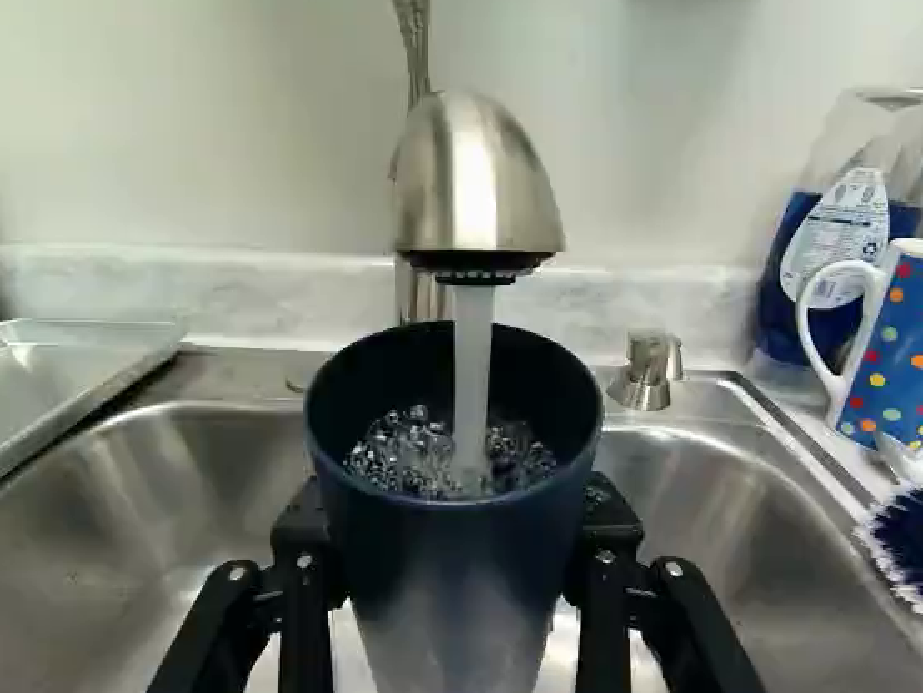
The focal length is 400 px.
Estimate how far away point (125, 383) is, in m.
0.341
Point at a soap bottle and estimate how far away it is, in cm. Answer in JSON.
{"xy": [863, 192], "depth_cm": 28.6}
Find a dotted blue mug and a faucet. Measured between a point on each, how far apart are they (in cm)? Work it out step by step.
Dotted blue mug: at (900, 383), depth ≈ 26.8 cm
Faucet: at (482, 229), depth ≈ 9.5 cm
Offset in the image plane ≈ 30.7 cm
Depth offset = 26.8 - 9.5 = 17.3 cm
Straight-line distance = √(offset in the image plane² + depth offset²) = √(30.7² + 17.3²) = 35.2 cm
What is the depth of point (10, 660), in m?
0.239
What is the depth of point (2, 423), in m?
0.310
